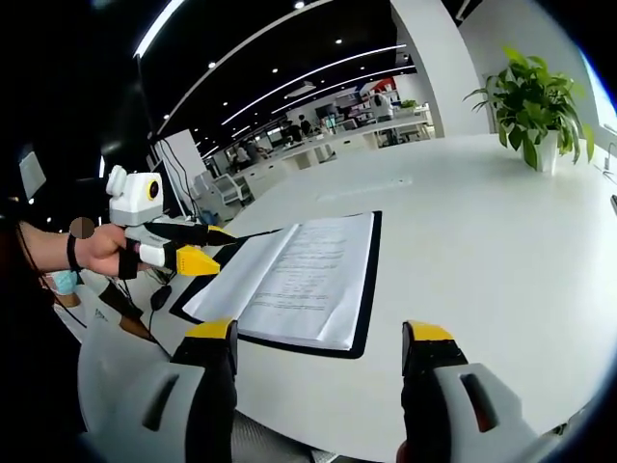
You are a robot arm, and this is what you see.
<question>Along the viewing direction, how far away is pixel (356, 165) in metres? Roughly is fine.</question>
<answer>It's 0.8 m away.</answer>
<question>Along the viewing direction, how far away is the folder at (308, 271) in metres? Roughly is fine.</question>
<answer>It's 0.3 m away.</answer>
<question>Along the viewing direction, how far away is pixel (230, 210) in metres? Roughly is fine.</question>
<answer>It's 3.5 m away.</answer>
